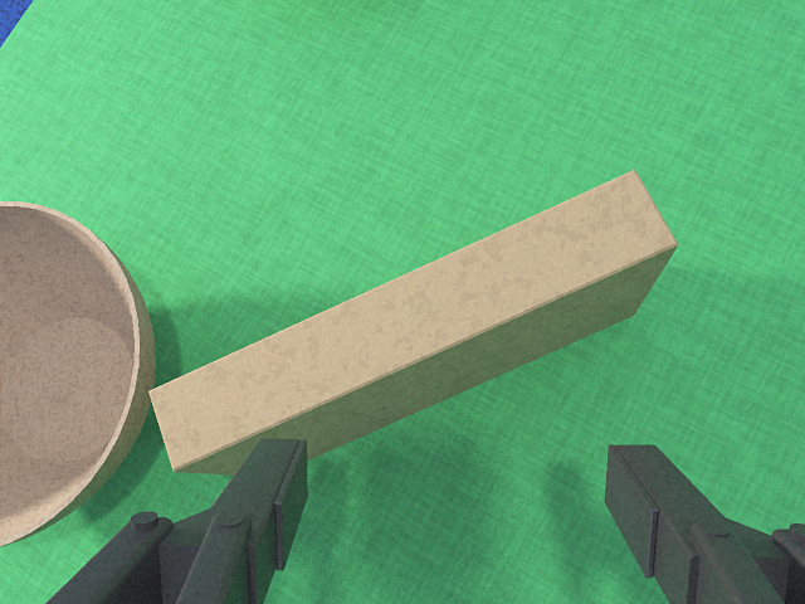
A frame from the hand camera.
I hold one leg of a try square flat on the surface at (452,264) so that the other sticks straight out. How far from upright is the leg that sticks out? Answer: 0°
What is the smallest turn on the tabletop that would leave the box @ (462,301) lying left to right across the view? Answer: 23°
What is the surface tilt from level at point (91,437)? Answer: 0°
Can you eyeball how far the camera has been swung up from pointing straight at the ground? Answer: 17°
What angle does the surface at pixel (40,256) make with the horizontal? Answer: 60°
